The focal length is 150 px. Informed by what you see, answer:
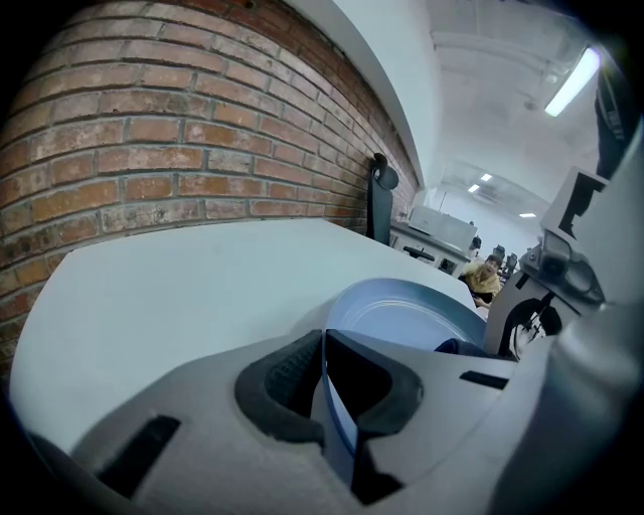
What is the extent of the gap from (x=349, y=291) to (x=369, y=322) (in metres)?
0.049

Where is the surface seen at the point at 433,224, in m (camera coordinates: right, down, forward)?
(1.070, -0.311, 1.264)

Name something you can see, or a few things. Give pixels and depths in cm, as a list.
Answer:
- plate [403, 314]: 19.5 cm

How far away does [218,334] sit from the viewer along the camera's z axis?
12.0cm

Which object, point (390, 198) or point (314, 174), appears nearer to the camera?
point (314, 174)

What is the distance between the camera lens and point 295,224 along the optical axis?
19.55 inches

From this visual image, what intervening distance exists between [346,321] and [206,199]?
15.71 inches

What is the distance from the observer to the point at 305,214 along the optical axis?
598 millimetres

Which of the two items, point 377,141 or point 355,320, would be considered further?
point 377,141

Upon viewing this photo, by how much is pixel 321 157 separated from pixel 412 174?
70.88 inches

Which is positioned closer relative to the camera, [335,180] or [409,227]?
[335,180]

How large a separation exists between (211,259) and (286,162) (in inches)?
14.61

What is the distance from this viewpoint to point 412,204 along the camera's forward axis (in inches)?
98.05

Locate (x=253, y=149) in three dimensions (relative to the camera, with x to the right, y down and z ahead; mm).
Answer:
(-183, -285, 332)

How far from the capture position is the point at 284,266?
26.1cm

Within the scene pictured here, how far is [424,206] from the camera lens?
4.247 ft

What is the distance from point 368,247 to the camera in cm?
46.0

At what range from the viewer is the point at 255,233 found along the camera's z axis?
1.161 feet
